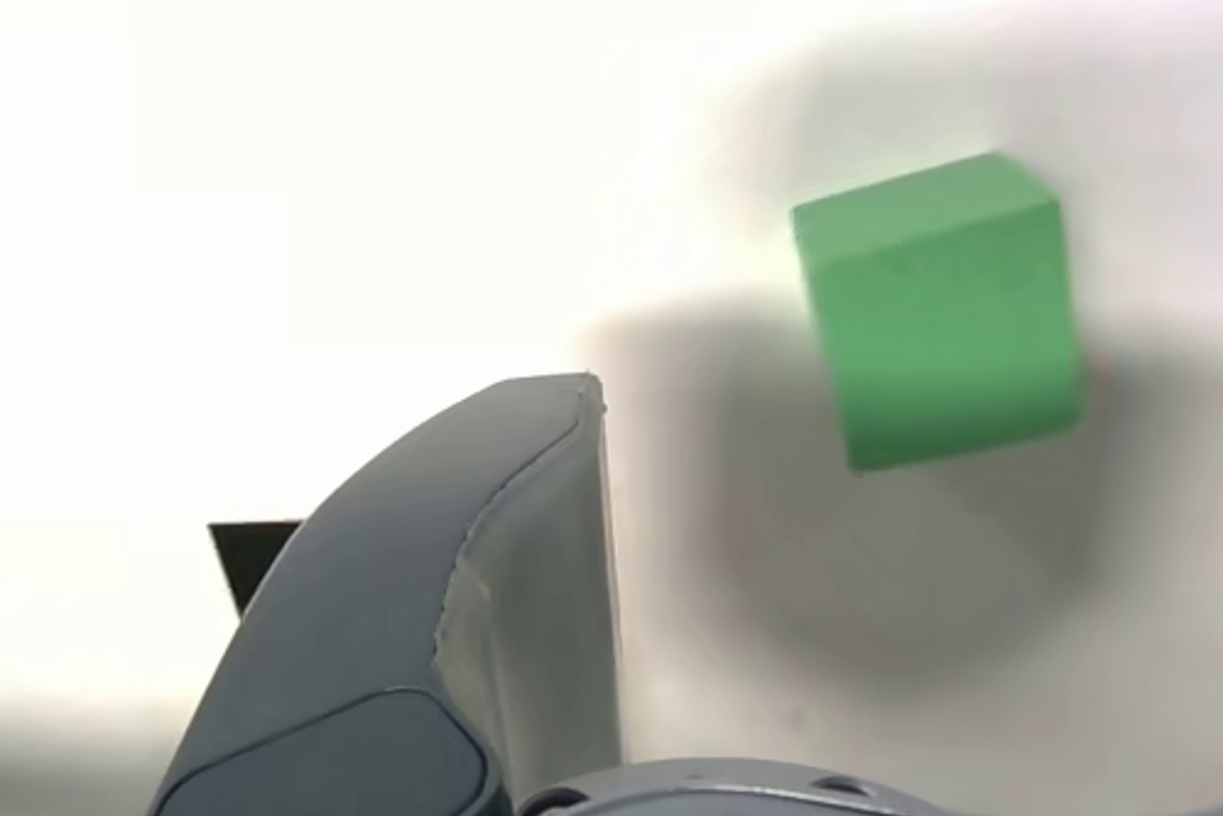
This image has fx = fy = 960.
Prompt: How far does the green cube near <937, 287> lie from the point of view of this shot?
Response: about 15.3 cm

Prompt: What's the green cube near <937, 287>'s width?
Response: about 3.9 cm

